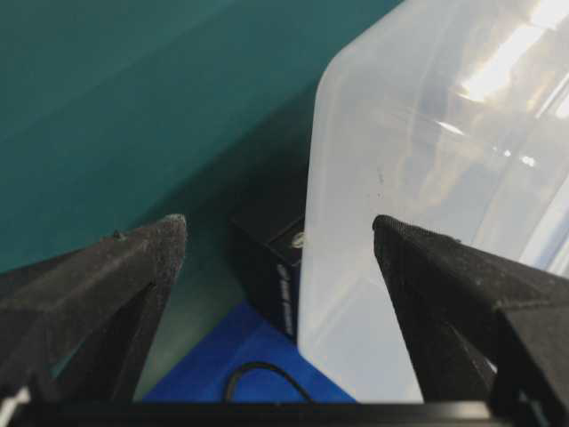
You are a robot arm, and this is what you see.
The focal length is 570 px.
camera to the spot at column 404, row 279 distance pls roughly 5.6 in
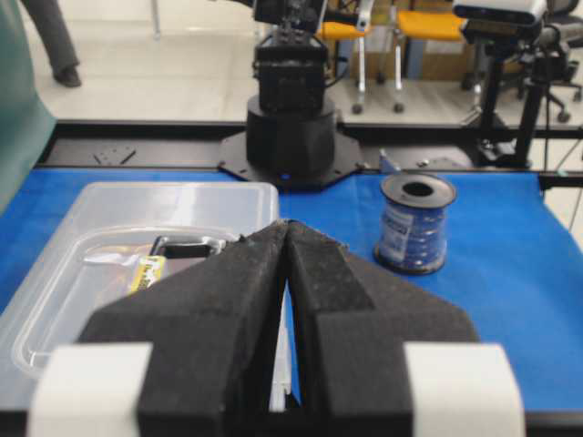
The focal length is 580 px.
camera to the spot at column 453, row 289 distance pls roughly 4.9 in
